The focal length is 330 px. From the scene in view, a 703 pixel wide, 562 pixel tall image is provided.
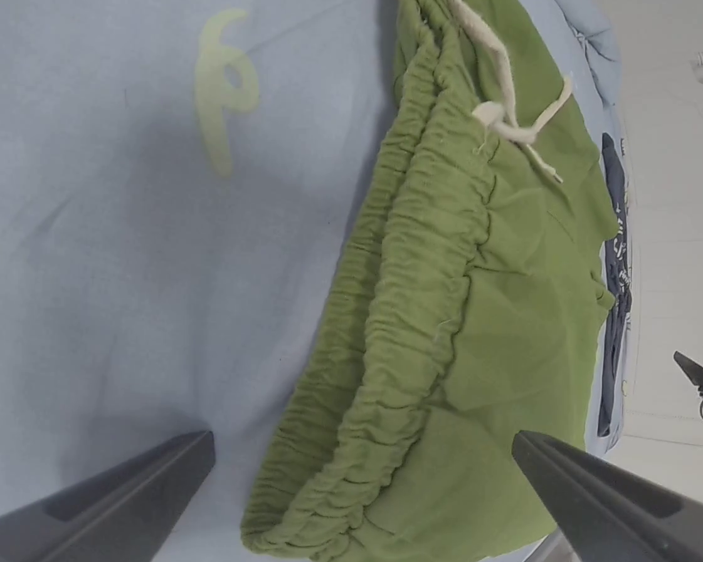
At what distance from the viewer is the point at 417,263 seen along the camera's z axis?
0.310 feet

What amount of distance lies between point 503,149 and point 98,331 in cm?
14.3

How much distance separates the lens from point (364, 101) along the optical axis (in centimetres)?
12.1

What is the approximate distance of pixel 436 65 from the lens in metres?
0.100

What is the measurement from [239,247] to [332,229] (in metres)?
0.034

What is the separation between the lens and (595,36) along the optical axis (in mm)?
578

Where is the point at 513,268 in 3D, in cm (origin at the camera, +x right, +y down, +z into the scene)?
(5.8, -0.5, 10.8)

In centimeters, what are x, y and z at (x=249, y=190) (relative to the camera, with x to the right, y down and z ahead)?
(-3.0, -2.7, 9.2)

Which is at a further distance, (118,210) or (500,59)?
(500,59)

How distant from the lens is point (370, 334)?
9.0cm

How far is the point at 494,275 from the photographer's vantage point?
0.106 m

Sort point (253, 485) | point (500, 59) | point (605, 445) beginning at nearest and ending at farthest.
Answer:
point (253, 485) < point (500, 59) < point (605, 445)

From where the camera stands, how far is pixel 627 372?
0.769 m

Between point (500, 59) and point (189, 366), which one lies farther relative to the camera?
point (500, 59)

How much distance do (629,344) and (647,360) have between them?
3.05 inches

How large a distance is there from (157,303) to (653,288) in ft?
3.954

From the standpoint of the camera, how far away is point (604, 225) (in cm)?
40.4

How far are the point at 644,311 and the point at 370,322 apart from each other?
113.5cm

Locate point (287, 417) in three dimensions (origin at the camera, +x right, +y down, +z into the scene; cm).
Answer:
(-2.0, 4.2, 9.5)

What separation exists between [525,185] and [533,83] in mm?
143

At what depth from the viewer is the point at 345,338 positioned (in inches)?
3.93

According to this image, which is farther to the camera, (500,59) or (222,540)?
(500,59)

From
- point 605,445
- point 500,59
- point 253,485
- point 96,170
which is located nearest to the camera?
point 96,170
